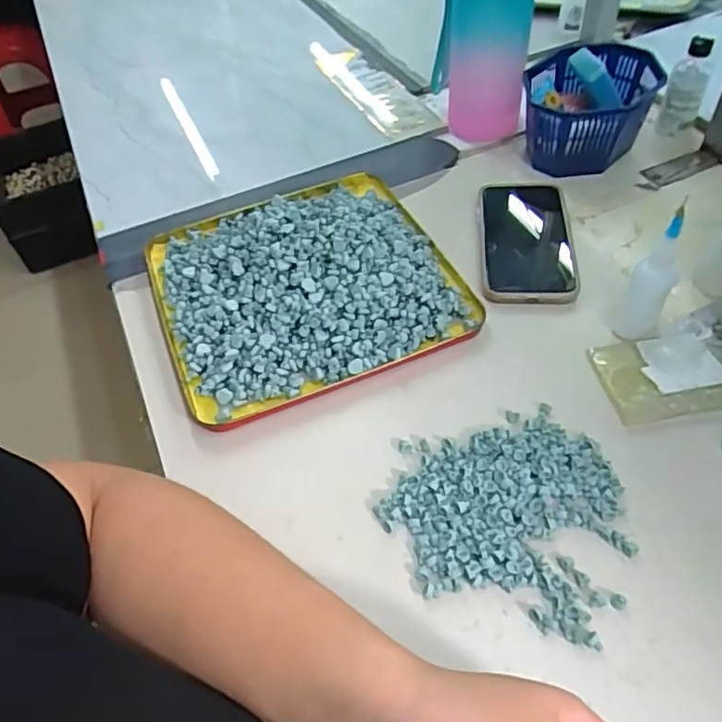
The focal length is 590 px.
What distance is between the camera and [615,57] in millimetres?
656

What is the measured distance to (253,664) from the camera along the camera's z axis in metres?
0.273

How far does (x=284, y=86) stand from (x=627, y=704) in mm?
804

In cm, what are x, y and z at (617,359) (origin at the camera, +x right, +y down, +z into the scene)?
(19.2, -0.1, 44.4)

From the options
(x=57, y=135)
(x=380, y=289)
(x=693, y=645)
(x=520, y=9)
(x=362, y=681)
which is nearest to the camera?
(x=362, y=681)

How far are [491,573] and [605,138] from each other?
45.7 centimetres

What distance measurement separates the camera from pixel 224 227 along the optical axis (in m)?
0.568

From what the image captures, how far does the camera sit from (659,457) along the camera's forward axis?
1.292 feet

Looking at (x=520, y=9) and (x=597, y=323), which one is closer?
(x=597, y=323)

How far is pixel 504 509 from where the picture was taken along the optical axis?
367 mm

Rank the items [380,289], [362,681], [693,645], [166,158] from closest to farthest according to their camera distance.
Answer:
[362,681], [693,645], [380,289], [166,158]

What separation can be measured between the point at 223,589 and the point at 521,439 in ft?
0.704

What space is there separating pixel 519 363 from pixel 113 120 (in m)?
0.643

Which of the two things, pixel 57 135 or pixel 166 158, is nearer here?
pixel 166 158

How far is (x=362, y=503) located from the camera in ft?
1.270

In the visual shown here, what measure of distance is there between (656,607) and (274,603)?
0.705 ft

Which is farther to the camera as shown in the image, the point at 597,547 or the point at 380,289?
the point at 380,289

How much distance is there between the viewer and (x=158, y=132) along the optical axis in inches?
30.14

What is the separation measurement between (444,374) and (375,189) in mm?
233

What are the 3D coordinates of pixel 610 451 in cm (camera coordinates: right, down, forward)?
(16.7, 6.0, 39.6)

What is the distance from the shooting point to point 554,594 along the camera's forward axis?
33.9cm

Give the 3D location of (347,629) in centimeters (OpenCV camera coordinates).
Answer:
(-0.6, 12.4, 27.4)

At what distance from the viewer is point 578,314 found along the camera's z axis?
48.4cm
